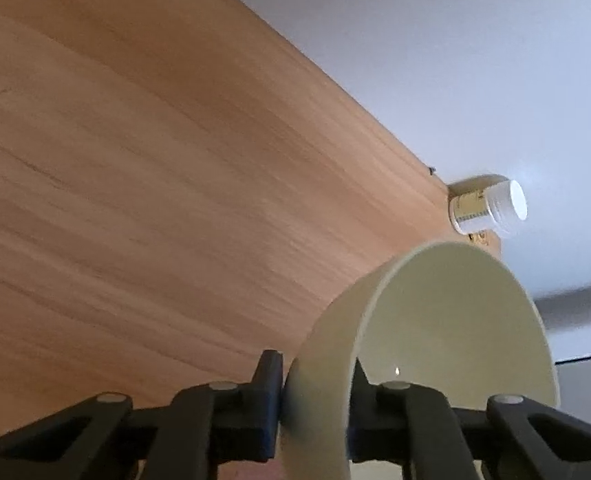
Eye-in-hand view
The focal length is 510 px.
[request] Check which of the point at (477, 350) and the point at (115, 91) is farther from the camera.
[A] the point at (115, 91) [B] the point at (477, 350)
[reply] A
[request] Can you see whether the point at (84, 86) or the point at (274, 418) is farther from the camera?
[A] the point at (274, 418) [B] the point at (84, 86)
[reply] B
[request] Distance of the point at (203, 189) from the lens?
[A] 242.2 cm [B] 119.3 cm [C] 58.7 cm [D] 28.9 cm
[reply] D
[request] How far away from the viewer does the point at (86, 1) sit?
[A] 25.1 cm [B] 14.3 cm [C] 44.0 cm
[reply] A
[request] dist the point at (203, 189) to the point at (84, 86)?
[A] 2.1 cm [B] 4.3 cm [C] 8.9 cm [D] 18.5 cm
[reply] C
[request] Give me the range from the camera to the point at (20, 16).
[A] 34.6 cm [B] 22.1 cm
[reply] B
